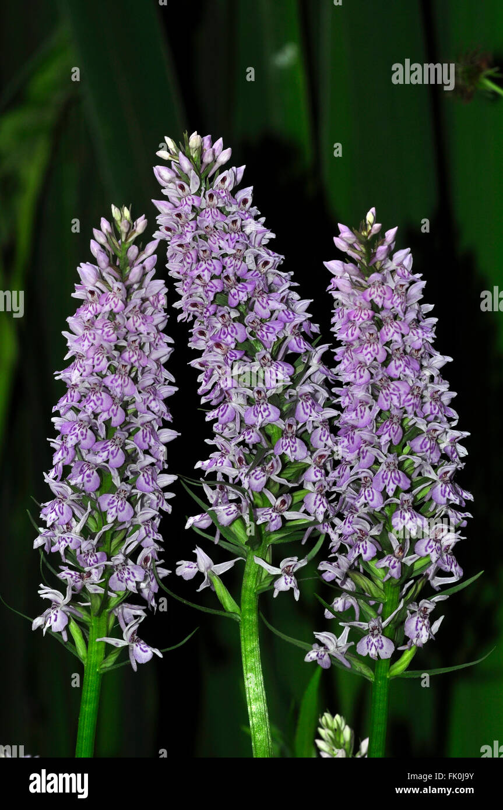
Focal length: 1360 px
Width-wise, the green stem located at column 254, row 658 comes in at 0.005 meters.
Width-wise, the clustered florets located at column 111, row 440 comes in at 0.035 meters.
Width-wise, the purple orchid flower located at column 284, row 573 comes in at 0.013 meters.
The true length of the blade-like leaf located at column 440, row 670, not its pixel size, is 0.032 meters.
